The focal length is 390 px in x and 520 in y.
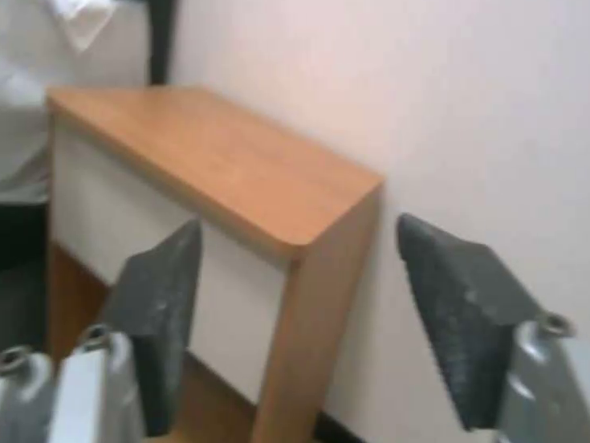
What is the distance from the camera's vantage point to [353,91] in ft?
2.19

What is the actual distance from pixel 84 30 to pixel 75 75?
56 mm

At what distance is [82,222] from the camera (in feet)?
1.70

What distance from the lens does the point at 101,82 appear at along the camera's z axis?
2.133 feet

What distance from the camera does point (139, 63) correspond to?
73.6cm

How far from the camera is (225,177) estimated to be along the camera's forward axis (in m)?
0.45

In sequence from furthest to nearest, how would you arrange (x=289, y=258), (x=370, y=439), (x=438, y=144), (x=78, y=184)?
(x=370, y=439) → (x=438, y=144) → (x=78, y=184) → (x=289, y=258)

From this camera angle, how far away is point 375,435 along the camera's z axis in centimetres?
77.6

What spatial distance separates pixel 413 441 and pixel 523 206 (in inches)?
14.92

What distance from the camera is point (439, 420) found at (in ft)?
2.34

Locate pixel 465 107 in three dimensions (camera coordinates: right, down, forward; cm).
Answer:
(25.5, -12.8, 60.4)

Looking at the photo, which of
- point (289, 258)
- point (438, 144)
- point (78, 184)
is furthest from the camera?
point (438, 144)

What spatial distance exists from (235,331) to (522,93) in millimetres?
472

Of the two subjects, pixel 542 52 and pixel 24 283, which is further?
pixel 24 283

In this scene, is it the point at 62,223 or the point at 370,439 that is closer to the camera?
the point at 62,223

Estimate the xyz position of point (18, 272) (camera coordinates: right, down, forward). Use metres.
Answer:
(-0.501, 0.069, 0.662)

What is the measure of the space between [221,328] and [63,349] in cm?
38.1

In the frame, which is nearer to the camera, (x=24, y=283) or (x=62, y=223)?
(x=62, y=223)

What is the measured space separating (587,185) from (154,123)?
1.970 feet

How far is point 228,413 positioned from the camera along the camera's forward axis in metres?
0.70

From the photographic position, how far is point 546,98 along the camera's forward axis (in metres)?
0.56

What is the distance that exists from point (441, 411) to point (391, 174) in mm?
335

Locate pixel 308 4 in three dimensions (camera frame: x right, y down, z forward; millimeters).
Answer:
(21, -276, 668)
